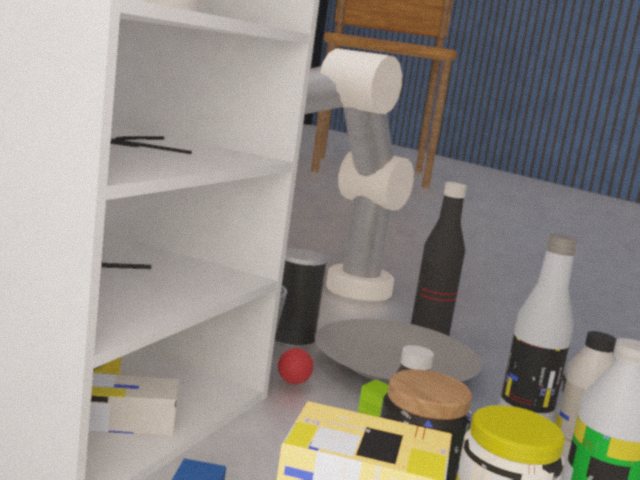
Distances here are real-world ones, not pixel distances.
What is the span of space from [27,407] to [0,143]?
0.205 meters

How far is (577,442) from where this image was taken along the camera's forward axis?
2.206 ft

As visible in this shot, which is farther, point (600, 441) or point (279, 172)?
point (279, 172)

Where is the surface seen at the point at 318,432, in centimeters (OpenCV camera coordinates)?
(-0.1, 11.8, 47.4)

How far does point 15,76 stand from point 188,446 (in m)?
0.377

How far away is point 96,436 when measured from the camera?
72.4 cm

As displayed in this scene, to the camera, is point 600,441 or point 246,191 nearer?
point 600,441

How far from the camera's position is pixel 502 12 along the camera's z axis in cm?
341.0

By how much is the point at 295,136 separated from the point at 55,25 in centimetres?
31.1

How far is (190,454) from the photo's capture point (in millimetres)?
735

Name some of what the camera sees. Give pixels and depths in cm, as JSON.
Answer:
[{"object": "can", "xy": [301, 298], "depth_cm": 101.8}, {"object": "jar", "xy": [511, 446], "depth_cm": 56.0}]

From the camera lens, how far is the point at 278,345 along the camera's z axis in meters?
1.038

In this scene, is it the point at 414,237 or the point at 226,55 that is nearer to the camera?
the point at 226,55

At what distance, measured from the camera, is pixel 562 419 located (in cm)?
84.5

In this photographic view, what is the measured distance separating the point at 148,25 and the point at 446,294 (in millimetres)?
553

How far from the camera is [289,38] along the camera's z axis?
74.3 cm

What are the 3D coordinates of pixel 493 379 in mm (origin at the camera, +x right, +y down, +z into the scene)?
(230, 185, 1026)

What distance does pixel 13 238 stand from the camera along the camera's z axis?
586 millimetres
